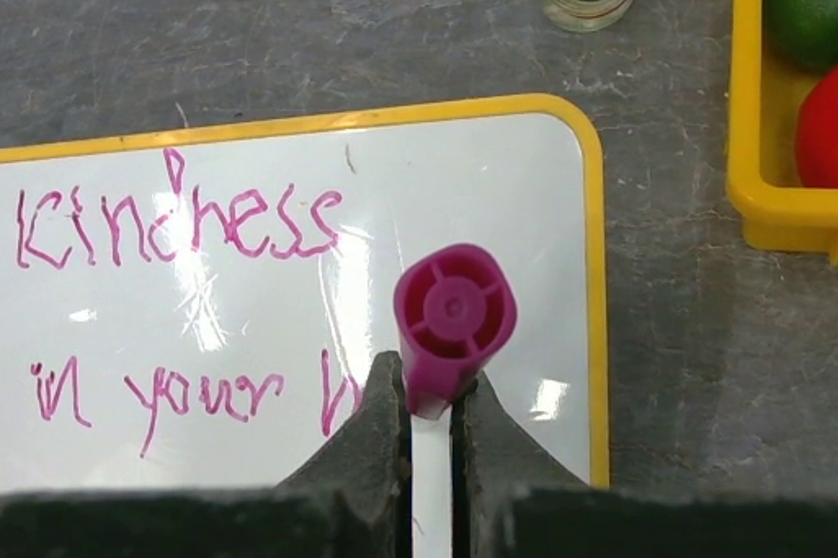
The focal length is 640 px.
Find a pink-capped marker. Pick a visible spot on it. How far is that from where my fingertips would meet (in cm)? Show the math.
Where the fingertips would meet: pixel (433, 371), depth ≈ 14.9 cm
Pink-capped marker: pixel (454, 301), depth ≈ 7.1 cm
Forward = object depth − fingertip depth = 7.1 − 14.9 = -7.8 cm
Right of the fingertips ≈ 0.4 cm
Down from the fingertips ≈ -1.7 cm
Total distance = √(forward² + right² + down²) = √((-7.8)² + 0.4² + (-1.7)²) = 8.0 cm
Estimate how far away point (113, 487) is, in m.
0.272
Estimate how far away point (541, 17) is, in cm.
40.5
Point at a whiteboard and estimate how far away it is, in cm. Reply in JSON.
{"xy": [175, 292], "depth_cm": 24.6}
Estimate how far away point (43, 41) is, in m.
0.536
